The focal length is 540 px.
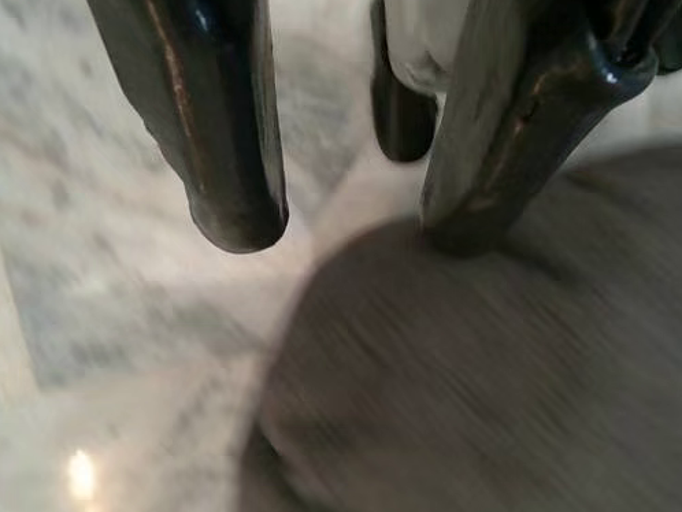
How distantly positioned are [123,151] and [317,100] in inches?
8.89

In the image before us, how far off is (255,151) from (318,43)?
0.572 meters

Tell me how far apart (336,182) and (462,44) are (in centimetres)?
54.8

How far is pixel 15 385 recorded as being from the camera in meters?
0.654

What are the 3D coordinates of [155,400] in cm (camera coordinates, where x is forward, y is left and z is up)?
(65.7, 22.4, -17.5)

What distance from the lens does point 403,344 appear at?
0.101 m

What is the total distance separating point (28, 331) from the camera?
2.116ft

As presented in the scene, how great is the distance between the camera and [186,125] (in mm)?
64

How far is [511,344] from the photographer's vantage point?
99mm

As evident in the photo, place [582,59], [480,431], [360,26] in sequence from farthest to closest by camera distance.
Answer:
[360,26] > [480,431] > [582,59]

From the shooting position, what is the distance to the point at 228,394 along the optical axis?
658mm

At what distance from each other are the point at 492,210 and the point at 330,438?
0.173ft

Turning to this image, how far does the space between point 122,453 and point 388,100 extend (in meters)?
0.526

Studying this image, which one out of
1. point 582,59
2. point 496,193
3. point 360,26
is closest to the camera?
point 582,59

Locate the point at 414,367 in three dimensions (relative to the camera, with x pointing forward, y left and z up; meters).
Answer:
(0.101, -0.014, -0.021)

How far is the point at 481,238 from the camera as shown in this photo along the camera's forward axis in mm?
90

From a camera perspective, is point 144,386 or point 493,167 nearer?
point 493,167

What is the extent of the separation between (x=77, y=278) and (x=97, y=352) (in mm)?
91

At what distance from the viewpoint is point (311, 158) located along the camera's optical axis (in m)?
0.616

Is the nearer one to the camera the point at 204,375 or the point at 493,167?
the point at 493,167

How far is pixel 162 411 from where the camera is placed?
659 millimetres

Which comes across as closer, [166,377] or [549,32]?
[549,32]

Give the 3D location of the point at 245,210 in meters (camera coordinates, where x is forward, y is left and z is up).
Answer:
(0.081, 0.014, 0.007)
